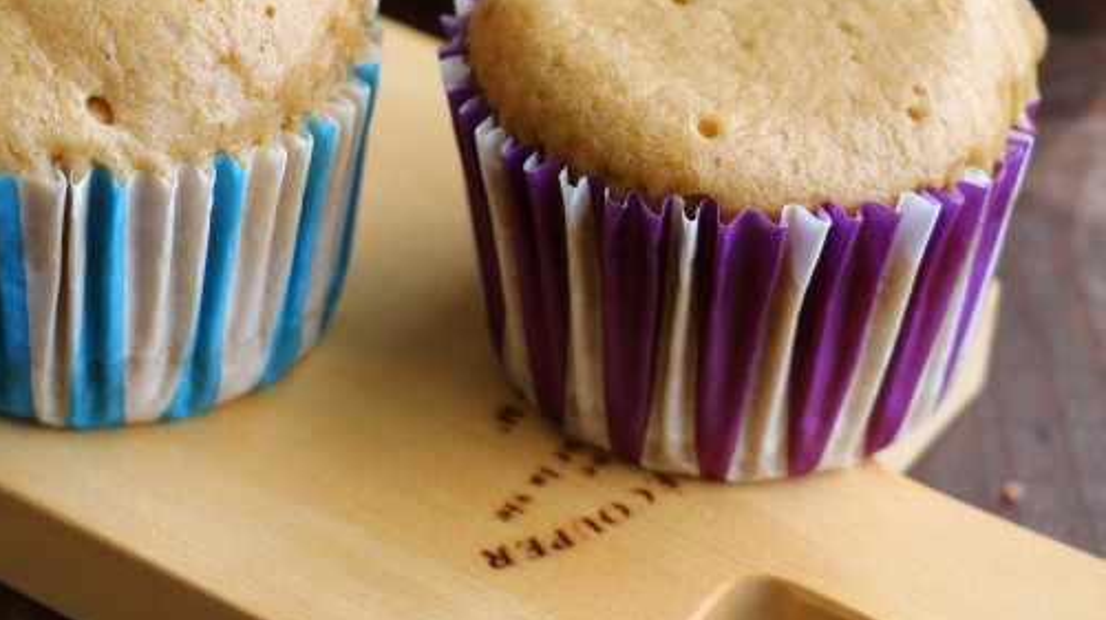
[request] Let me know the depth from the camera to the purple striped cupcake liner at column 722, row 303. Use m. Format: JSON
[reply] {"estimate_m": 0.402}
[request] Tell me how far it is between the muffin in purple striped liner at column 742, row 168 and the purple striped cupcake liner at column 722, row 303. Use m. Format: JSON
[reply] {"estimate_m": 0.017}
